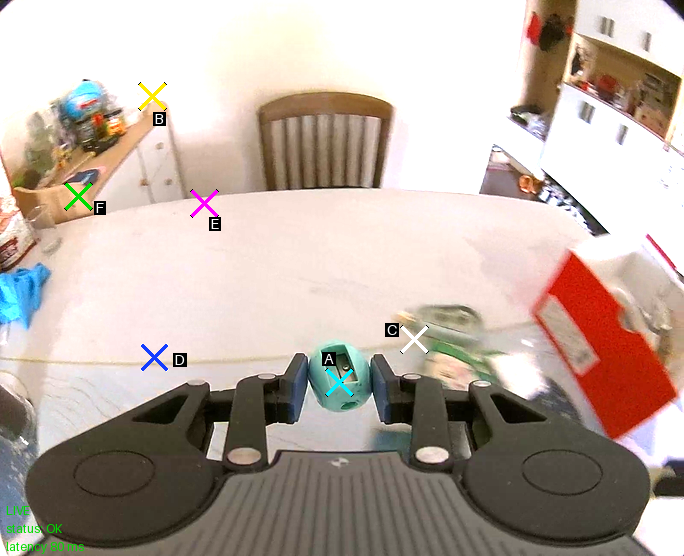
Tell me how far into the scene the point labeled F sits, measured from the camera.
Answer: 44.4 cm.
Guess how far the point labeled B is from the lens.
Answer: I'd estimate 82.1 cm.
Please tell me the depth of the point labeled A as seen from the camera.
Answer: 13.7 cm.
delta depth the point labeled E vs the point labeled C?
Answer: About 15.5 cm.
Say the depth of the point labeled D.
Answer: The depth is 29.1 cm.
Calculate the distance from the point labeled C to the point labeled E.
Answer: About 38.9 cm, straight-line.
